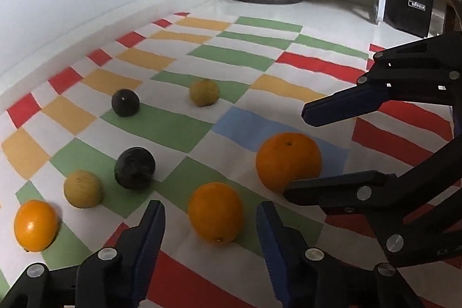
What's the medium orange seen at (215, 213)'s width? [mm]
30
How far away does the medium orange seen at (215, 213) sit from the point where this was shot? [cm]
12.6
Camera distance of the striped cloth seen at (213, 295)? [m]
0.116
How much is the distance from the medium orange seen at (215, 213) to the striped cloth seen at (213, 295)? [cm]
4.5
